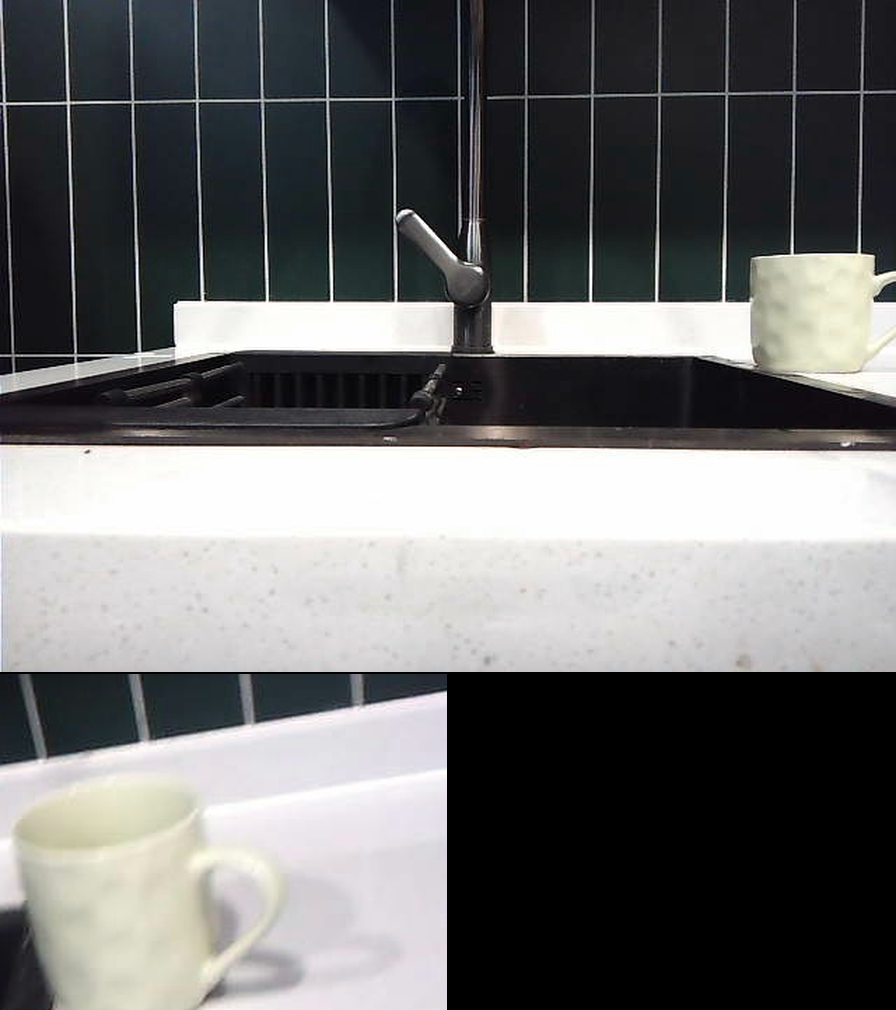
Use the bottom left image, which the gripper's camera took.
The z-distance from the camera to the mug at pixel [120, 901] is 314 millimeters.
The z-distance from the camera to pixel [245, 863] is 320 millimeters.
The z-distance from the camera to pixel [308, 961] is 383 millimeters.
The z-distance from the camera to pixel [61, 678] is 534 millimeters.
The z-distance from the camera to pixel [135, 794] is 383 millimeters.
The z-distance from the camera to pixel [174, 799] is 369 millimeters.
